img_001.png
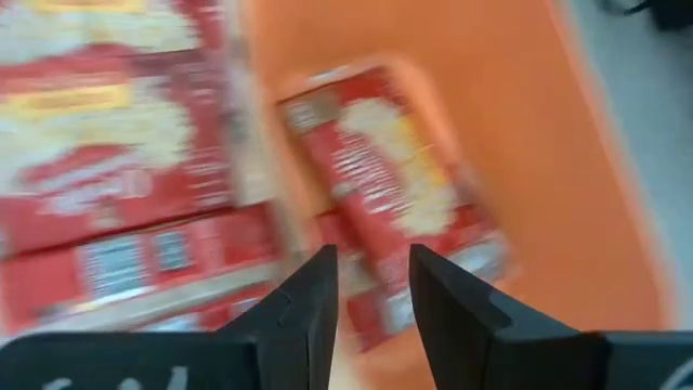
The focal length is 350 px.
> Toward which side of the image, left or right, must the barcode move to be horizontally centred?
right
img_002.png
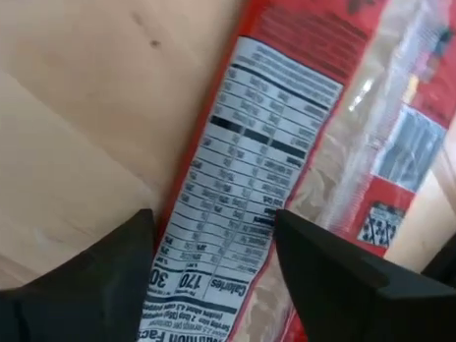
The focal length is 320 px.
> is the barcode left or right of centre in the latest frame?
right
